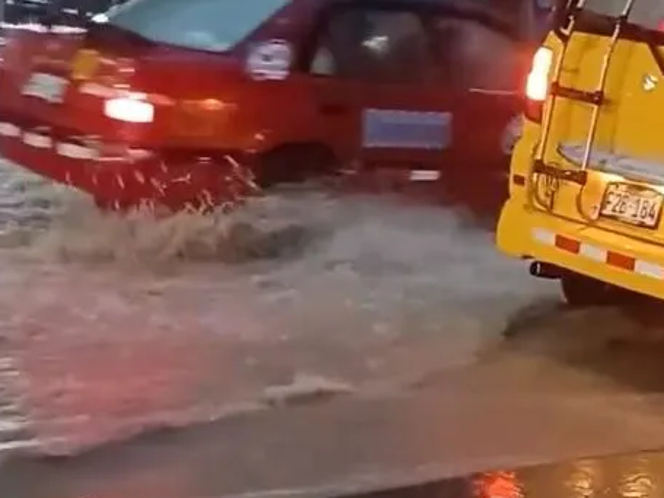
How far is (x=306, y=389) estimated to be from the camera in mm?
7492

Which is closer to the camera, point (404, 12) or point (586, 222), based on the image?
point (586, 222)

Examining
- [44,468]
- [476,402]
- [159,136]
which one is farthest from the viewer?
[159,136]

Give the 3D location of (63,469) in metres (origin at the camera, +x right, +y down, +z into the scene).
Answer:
(-0.85, 0.70, 6.27)

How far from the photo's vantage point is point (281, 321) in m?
8.65

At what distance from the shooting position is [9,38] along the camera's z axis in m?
10.4

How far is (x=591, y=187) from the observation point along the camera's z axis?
7.97 meters

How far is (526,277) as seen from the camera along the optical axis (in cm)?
996

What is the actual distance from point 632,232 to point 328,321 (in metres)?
1.58

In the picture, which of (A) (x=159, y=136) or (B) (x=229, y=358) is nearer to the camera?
(B) (x=229, y=358)

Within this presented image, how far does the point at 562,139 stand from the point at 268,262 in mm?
2144

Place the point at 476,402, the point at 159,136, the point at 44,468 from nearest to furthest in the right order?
the point at 44,468, the point at 476,402, the point at 159,136

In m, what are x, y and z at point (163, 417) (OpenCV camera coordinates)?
(-0.59, 0.60, 6.95)

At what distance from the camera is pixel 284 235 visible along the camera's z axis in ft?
32.9

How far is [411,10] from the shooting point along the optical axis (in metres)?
10.6

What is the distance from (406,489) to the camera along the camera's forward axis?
6.29 m

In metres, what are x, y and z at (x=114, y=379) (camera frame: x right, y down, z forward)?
(-0.82, 0.49, 7.44)

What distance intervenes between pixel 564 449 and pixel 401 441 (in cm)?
59

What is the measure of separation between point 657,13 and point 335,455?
248 cm

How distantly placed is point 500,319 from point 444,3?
2481 millimetres

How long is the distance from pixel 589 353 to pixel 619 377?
381mm

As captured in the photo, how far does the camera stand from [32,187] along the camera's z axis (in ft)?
35.5

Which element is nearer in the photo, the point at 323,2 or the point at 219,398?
the point at 219,398
